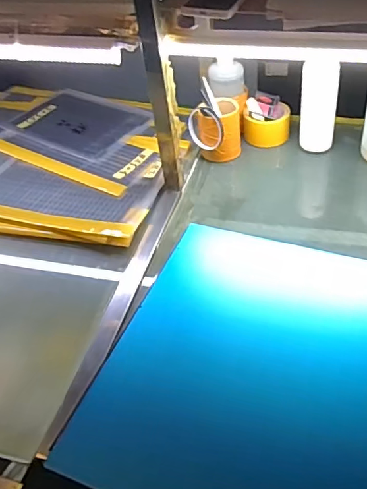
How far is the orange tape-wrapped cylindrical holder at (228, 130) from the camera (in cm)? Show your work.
Opposite edges: (220, 97), (221, 164)
True span ≈ 13.3 cm
Apparent span = √((221 − 220)² + (164 − 97)²) = 67 px
Focal length ≈ 470 px
Distance from the camera = focal length × true span ÷ apparent span = 470 × 13.3 ÷ 67 = 93.3 cm
